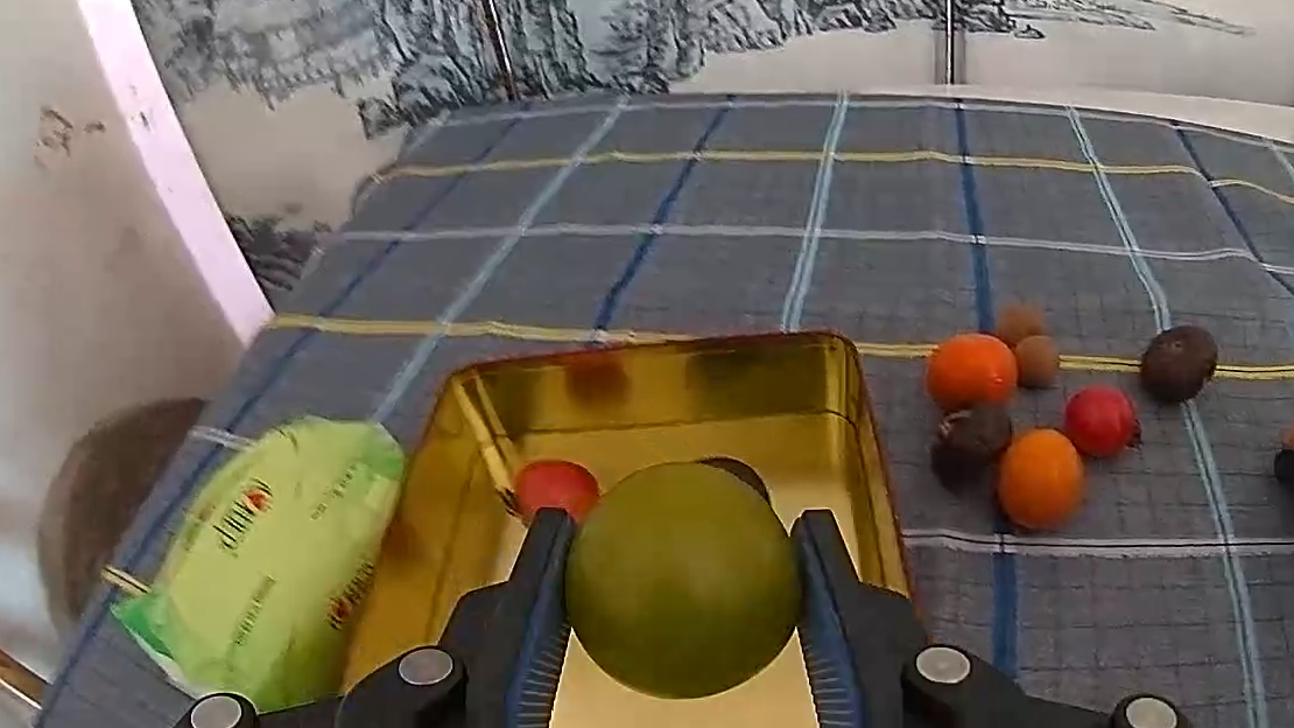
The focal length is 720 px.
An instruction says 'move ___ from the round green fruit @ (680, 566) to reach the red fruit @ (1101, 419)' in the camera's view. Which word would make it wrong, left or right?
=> Left
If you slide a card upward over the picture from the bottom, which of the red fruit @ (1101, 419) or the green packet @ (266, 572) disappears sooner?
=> The green packet
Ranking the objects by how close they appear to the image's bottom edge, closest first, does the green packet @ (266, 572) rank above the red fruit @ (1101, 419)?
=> Yes
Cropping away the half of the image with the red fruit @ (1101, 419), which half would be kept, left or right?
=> Left
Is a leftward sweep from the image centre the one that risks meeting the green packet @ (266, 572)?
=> Yes
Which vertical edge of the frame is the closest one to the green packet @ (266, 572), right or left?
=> Left
